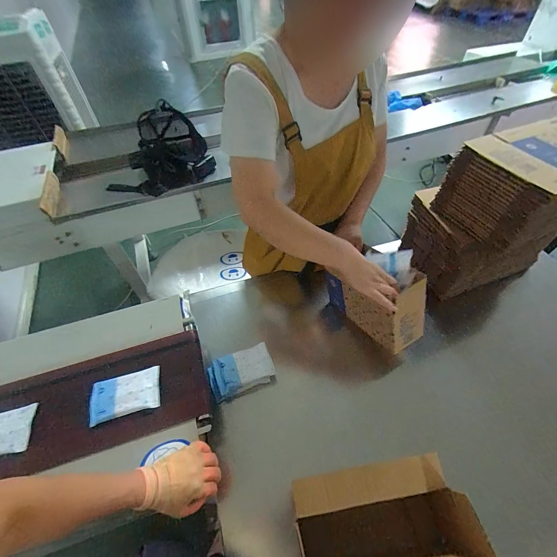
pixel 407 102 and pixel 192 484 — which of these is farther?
pixel 407 102

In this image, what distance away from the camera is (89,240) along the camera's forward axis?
114.7 centimetres

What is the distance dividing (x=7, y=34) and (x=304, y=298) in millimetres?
1927

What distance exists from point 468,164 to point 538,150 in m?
0.127

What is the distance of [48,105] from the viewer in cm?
135.4

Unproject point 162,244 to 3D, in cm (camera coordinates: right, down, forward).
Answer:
(-72.7, -21.4, 183.8)

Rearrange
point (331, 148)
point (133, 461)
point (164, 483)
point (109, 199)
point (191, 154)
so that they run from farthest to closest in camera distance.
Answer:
1. point (191, 154)
2. point (109, 199)
3. point (331, 148)
4. point (133, 461)
5. point (164, 483)

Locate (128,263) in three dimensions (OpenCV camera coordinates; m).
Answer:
(-0.682, -0.067, 1.330)

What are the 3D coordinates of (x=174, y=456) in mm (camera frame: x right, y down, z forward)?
(-185, 318, 522)

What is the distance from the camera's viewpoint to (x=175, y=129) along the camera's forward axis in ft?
3.655

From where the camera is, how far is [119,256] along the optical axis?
1.297 metres

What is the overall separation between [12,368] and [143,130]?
90.8cm

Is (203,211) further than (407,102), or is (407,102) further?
(407,102)

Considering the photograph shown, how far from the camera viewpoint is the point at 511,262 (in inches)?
30.62

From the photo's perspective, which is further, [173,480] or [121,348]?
[121,348]

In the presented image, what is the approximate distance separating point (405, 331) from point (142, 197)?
929mm

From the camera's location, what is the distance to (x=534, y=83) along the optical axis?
1.441 meters

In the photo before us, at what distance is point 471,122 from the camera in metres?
1.236

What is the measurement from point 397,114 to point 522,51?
3.859 ft

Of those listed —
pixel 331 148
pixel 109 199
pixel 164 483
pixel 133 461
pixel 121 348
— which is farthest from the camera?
pixel 109 199

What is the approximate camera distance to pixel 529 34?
1848 mm

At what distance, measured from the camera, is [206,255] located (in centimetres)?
122.8

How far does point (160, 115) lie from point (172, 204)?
314 mm
